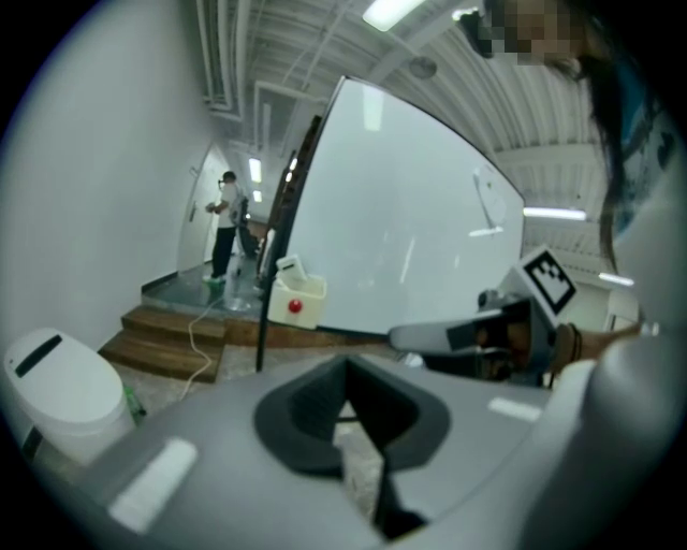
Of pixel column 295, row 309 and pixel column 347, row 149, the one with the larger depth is pixel column 347, row 149.
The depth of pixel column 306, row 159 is 41.2 centimeters.
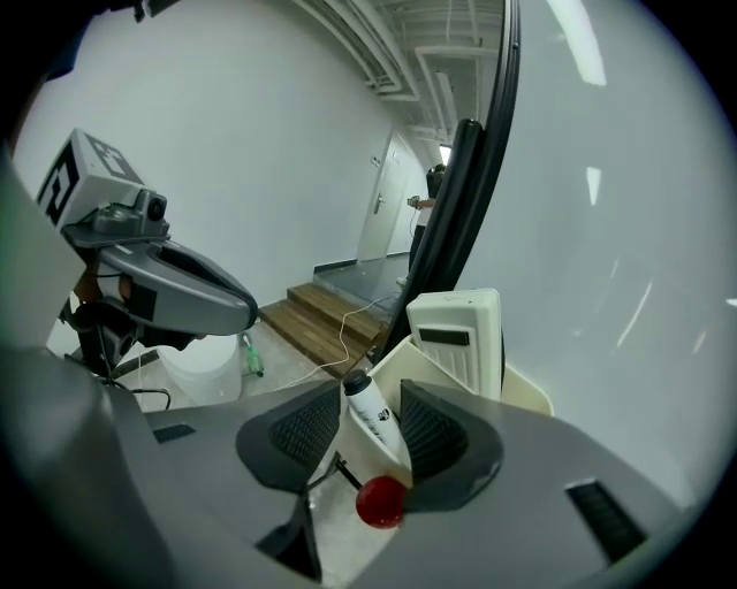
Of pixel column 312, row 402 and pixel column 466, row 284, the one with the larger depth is pixel column 466, row 284.
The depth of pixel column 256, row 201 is 103.7 centimeters.
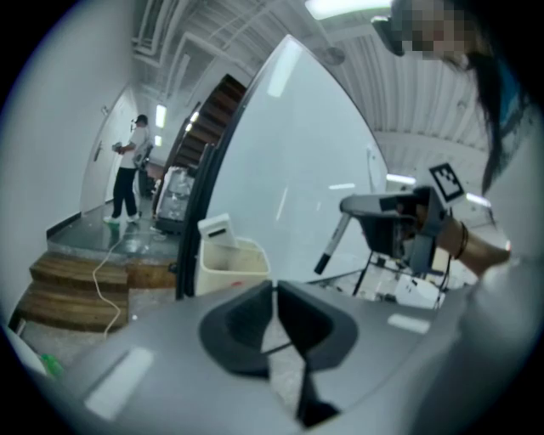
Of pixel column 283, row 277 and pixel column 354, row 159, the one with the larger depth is pixel column 354, row 159.
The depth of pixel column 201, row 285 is 16.5 centimeters.
